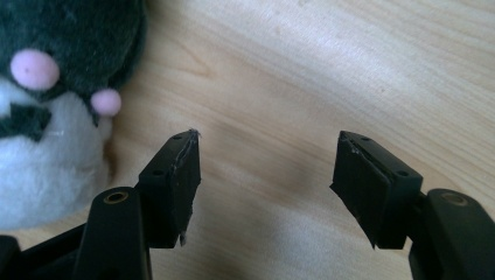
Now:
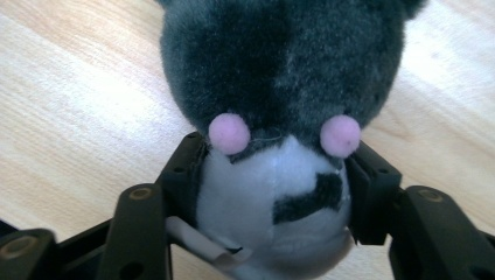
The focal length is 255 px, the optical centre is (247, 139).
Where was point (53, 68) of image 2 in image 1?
out of view
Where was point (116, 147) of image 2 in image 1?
out of view
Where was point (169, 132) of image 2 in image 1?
out of view
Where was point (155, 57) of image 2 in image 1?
out of view
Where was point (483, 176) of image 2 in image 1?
[285, 104]
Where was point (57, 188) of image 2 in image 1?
out of view
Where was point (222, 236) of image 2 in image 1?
out of view
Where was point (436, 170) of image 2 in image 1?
[242, 104]
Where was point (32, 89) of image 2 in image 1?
out of view
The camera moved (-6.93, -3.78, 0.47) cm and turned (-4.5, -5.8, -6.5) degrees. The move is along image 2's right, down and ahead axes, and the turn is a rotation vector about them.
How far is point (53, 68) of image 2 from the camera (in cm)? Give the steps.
Same point in image 1: out of view, so can't triangulate
Estimated depth ≈ 11.3 cm
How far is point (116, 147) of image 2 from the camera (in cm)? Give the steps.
Same point in image 1: out of view, so can't triangulate
Estimated depth ≈ 11.7 cm
